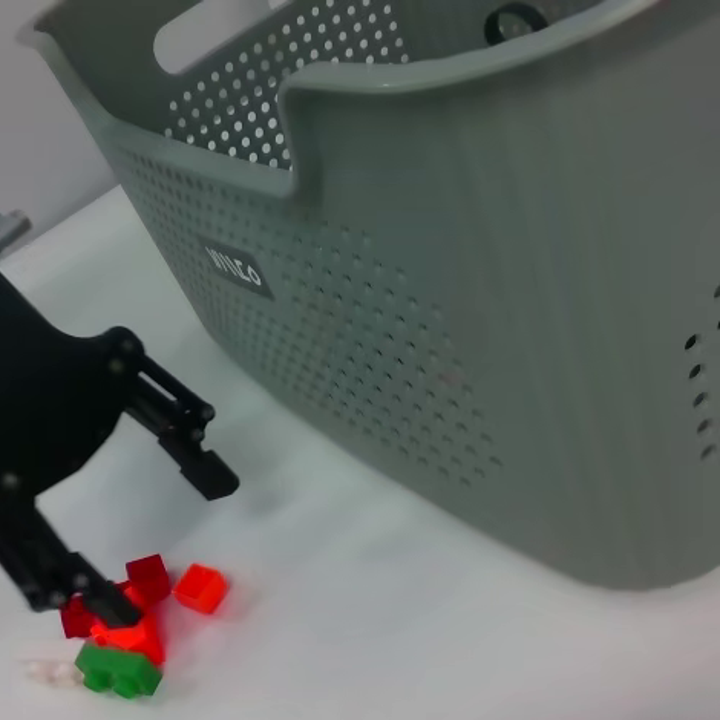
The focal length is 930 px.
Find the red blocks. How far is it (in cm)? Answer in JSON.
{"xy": [124, 636], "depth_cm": 36.9}
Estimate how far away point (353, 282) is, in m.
0.28
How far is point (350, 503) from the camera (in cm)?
39.0
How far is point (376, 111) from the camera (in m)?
0.21
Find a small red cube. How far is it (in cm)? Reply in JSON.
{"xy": [199, 585], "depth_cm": 37.3}
